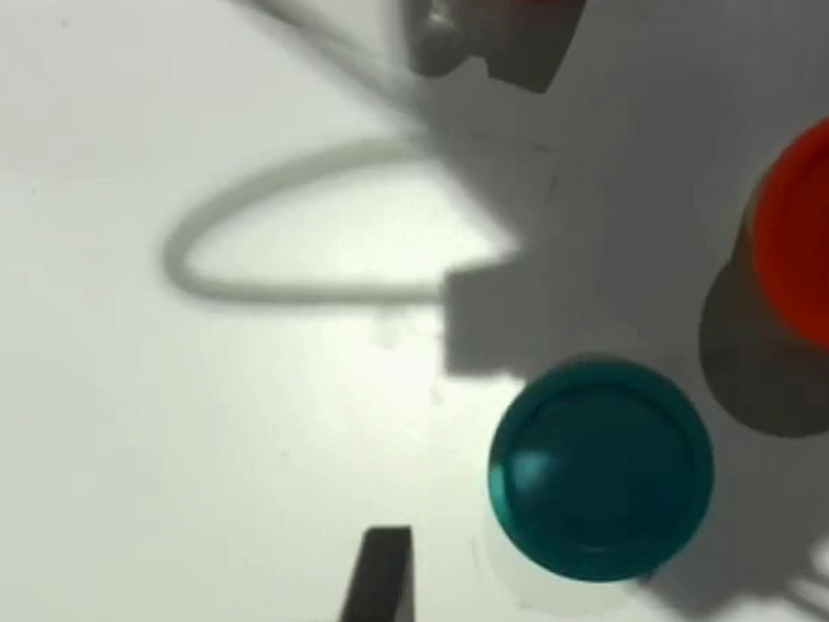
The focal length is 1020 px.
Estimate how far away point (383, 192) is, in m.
0.27
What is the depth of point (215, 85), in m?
0.26
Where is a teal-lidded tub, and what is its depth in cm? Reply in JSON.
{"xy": [600, 469], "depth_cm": 22.6}
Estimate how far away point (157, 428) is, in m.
0.29
